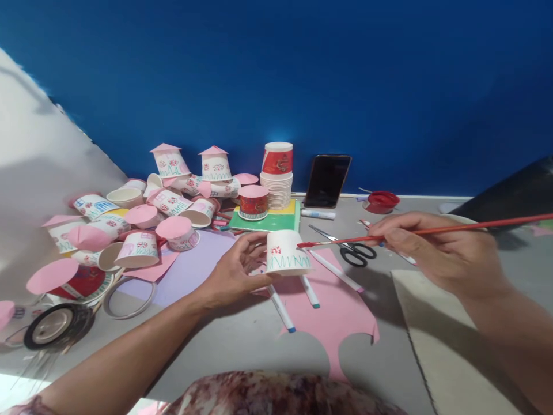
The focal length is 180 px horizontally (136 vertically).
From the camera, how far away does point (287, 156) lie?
0.364 m

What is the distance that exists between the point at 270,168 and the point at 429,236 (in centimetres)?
27.6

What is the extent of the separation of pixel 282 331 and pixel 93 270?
331 mm

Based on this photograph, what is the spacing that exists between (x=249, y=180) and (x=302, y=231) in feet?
0.647

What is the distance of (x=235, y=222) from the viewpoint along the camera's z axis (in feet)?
1.383

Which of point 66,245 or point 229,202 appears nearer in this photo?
point 66,245

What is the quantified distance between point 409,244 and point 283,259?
0.132 meters

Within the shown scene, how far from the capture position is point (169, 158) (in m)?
0.346

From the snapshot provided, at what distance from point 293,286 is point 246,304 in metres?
0.087

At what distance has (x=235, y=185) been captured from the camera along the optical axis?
407 millimetres

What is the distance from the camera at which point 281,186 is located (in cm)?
41.2

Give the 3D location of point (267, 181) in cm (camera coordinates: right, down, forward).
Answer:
(-2.2, -7.6, 40.9)

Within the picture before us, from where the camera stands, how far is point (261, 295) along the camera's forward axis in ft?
0.999

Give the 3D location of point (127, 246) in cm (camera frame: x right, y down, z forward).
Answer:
(-26.5, 9.4, 29.1)

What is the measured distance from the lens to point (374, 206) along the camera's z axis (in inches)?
18.40

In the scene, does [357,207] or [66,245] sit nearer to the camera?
[66,245]

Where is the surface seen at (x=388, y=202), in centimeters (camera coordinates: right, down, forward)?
(25.5, -1.6, 47.2)

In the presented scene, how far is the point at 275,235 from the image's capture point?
0.282 metres

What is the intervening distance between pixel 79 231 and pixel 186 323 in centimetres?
25.4

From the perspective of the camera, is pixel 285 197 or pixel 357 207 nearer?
pixel 285 197

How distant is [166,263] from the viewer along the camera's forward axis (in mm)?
331
